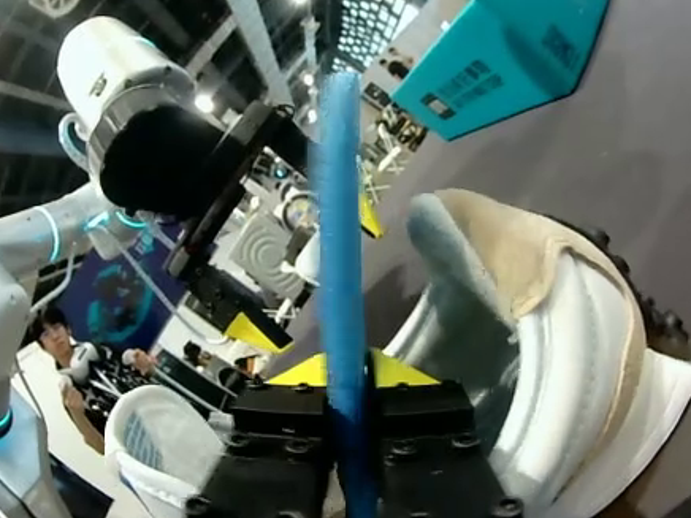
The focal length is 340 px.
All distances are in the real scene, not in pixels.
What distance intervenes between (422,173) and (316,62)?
7904 mm

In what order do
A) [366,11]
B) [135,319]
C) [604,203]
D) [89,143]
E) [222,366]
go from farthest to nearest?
[366,11]
[222,366]
[135,319]
[604,203]
[89,143]

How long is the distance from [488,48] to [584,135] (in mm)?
153

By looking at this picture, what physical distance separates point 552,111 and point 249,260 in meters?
3.096

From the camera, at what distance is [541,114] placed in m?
0.304

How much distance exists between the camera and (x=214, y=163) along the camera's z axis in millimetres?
188

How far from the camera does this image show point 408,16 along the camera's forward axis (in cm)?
574.9

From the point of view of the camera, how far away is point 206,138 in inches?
6.98

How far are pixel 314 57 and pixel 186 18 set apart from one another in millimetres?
3409

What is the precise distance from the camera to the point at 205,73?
19.472 feet

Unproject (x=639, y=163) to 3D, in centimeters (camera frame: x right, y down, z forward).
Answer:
(18.7, -5.5, 14.4)

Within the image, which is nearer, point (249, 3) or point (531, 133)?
point (531, 133)

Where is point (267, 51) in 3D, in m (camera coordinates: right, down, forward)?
(-1.818, -4.625, 6.319)

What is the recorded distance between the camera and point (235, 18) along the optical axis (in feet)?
16.826

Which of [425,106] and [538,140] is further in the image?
[425,106]

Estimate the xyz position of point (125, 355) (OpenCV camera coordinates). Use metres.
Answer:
(-0.932, 0.433, 1.160)

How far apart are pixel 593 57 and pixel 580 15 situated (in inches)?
2.64

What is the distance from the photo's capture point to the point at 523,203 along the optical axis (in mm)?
257

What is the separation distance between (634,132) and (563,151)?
0.264 ft

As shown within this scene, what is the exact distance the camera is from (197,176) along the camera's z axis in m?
0.188

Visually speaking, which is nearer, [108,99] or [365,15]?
[108,99]

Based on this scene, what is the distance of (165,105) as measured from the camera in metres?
0.138

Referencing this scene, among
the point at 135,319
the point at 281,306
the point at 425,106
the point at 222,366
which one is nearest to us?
the point at 425,106
